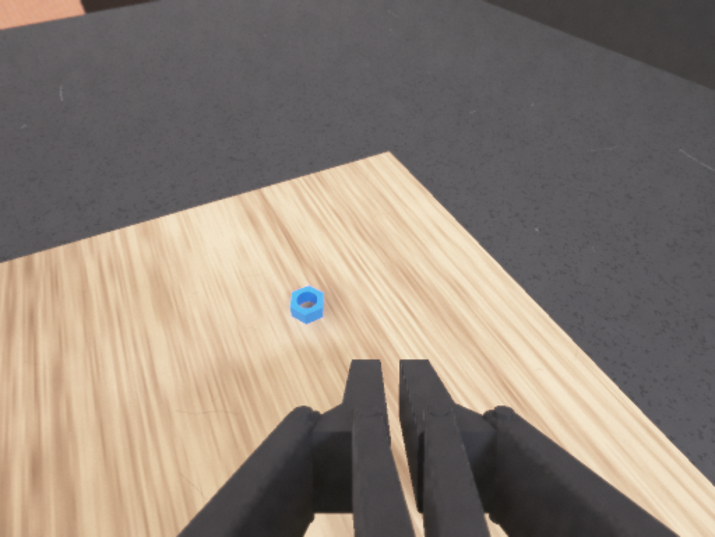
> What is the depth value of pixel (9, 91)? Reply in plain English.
About 35.9 centimetres.
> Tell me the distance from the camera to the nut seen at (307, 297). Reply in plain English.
The camera is 21.5 centimetres from the nut seen at (307, 297).
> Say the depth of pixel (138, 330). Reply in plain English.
It's roughly 20.5 centimetres from the lens.
